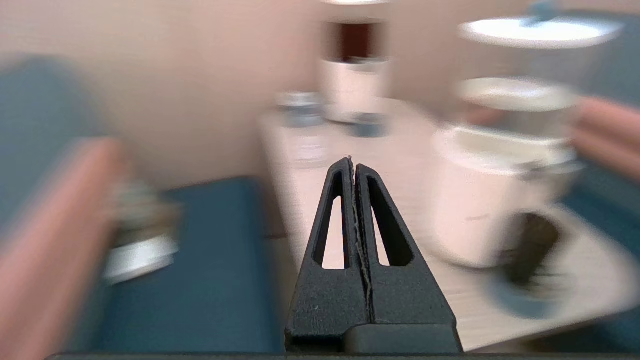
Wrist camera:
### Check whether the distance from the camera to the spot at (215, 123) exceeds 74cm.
yes

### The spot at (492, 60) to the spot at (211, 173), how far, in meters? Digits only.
1.372

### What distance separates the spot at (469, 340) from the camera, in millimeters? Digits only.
530

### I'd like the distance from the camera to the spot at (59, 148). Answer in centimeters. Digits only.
99.6

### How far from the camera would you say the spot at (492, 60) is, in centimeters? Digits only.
47.2

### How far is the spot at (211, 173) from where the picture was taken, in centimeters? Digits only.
159.1

